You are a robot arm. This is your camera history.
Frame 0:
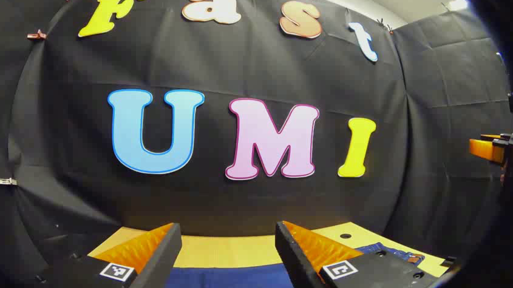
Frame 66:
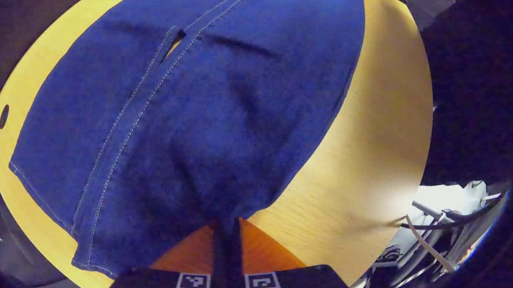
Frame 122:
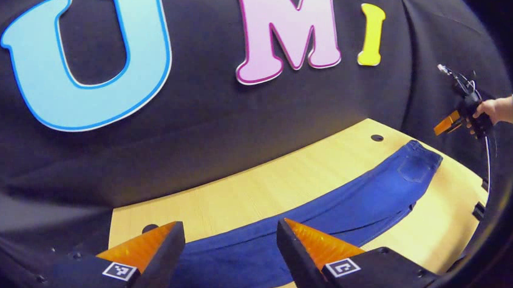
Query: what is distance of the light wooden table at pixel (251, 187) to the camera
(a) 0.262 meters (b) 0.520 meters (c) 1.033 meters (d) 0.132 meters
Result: b
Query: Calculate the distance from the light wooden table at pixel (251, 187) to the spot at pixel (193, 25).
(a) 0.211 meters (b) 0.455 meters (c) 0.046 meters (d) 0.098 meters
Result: b
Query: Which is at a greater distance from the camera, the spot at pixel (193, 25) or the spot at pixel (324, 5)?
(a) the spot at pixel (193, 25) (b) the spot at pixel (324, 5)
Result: b
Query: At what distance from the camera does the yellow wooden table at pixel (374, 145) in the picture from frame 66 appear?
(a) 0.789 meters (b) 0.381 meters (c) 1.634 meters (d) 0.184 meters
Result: d
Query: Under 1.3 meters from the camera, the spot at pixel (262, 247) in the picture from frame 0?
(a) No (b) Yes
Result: b
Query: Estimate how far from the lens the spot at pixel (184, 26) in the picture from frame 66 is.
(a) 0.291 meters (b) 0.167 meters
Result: b
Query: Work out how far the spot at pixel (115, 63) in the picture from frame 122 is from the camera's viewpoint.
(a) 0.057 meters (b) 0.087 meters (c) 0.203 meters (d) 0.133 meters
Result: c
